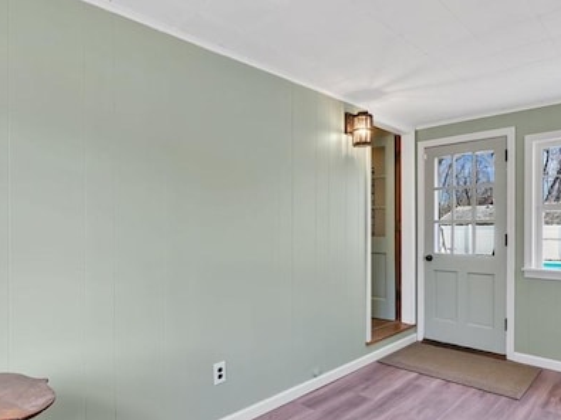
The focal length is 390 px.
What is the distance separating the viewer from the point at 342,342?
3.20 metres

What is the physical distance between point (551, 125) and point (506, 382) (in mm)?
2187

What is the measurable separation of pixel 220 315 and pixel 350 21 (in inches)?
71.1

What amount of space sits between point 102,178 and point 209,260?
28.5 inches

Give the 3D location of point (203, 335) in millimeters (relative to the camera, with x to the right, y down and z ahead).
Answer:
(-438, 740, 2294)

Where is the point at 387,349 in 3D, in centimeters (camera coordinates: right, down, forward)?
(105, 137, 366)

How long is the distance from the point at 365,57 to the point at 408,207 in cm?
202

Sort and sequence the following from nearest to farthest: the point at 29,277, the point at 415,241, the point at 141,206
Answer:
the point at 29,277
the point at 141,206
the point at 415,241

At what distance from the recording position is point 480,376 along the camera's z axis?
303cm

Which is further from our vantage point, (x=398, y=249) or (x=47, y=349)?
(x=398, y=249)

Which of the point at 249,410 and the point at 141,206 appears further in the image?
the point at 249,410

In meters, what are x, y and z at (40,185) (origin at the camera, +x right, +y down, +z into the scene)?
(-1.03, -0.10, 1.81)

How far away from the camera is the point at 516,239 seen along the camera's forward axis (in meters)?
3.37

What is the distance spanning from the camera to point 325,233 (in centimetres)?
309

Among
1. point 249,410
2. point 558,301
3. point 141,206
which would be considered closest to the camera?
point 141,206

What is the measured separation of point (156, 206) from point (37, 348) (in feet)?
2.72

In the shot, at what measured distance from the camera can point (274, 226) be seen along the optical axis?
2707mm

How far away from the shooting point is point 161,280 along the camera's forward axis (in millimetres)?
2142

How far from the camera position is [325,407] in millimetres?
2642

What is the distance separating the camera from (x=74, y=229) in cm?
188

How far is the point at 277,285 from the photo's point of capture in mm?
2705

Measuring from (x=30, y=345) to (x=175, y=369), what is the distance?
0.71 m

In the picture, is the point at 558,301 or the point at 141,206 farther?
the point at 558,301
